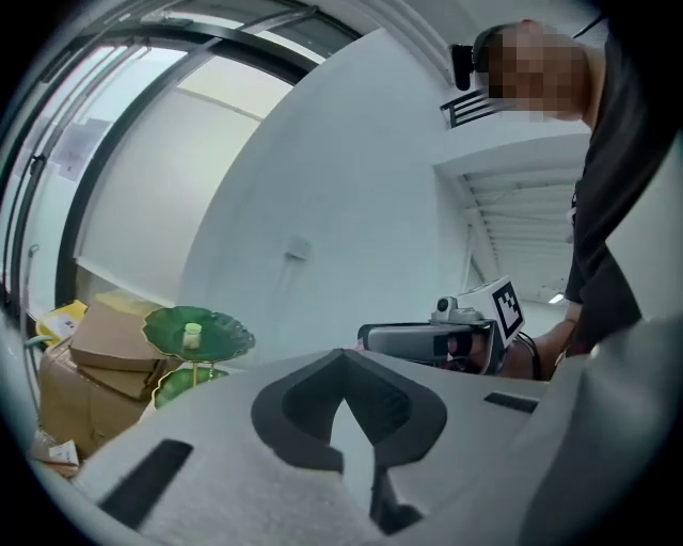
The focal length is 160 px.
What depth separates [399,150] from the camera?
94.0 cm

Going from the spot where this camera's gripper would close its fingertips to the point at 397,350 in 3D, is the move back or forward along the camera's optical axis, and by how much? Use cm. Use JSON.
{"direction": "forward", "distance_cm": 2.6}

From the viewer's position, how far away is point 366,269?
860mm

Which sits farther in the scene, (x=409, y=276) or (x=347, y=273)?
(x=409, y=276)

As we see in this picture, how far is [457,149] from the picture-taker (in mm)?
983

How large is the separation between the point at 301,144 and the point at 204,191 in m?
0.568

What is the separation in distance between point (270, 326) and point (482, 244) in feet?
9.686

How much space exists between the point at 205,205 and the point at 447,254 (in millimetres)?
1930

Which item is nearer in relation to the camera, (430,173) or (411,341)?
(411,341)

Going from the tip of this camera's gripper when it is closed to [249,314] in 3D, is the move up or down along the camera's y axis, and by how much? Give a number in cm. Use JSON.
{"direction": "down", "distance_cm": 11.9}

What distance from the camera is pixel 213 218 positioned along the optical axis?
1.524 feet

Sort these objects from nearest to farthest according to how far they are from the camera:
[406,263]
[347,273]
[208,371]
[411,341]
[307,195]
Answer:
[411,341]
[208,371]
[307,195]
[347,273]
[406,263]

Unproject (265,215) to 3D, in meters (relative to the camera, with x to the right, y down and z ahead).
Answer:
(-0.289, -0.210, 0.574)

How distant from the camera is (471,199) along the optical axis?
1471 mm

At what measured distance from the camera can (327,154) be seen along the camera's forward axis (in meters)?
0.677

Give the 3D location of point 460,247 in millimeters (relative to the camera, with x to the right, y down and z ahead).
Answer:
(1406, -262, 1627)

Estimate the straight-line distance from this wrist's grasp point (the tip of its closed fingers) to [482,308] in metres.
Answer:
0.154

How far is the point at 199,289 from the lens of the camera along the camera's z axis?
1.502 feet

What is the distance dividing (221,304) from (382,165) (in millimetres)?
1090

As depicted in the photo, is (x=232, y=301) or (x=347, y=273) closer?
(x=232, y=301)

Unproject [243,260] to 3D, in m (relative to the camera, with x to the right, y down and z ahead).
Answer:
(-0.358, -0.035, 0.549)

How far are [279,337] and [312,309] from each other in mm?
190

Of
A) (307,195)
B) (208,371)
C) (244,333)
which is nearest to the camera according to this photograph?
(244,333)

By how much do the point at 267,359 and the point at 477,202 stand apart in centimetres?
256.8

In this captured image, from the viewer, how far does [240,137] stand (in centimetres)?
70.4

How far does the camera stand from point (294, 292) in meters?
0.664

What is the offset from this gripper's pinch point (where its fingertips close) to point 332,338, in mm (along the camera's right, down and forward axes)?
(-48, 296, 676)
